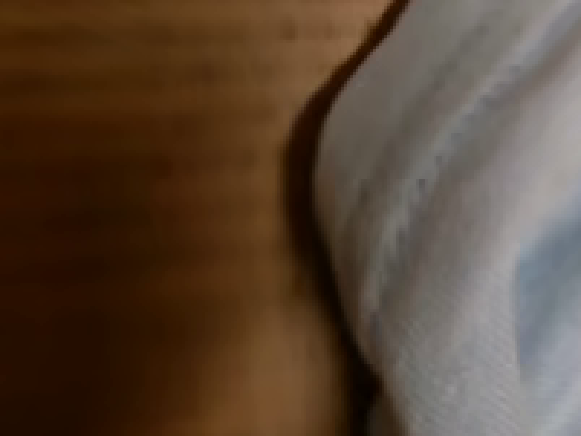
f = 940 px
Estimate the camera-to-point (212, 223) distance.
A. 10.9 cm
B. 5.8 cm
A. 10.9 cm
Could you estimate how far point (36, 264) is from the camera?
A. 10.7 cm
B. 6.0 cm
A. 10.7 cm
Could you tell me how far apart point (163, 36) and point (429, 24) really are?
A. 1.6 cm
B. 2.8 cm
B. 2.8 cm
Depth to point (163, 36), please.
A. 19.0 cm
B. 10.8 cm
B. 10.8 cm
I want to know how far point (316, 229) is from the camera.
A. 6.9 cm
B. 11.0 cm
B. 11.0 cm
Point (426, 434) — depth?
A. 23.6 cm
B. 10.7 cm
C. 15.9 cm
B. 10.7 cm
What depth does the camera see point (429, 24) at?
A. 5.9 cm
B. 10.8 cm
B. 10.8 cm
